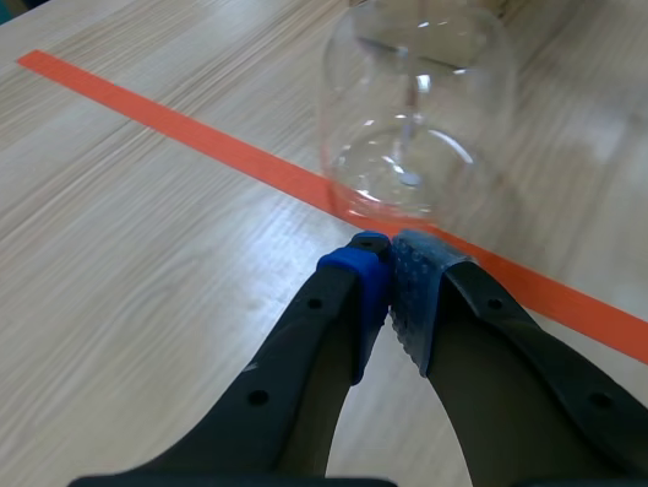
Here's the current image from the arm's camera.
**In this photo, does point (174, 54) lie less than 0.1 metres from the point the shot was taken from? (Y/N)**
N.

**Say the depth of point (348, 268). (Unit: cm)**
It's about 11.4 centimetres away.

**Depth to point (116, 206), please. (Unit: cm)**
The depth is 26.9 centimetres.

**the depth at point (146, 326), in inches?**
Close to 8.8 inches.

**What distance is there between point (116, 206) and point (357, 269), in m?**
Best guess: 0.198 metres.

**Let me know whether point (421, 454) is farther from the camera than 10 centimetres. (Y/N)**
Y.

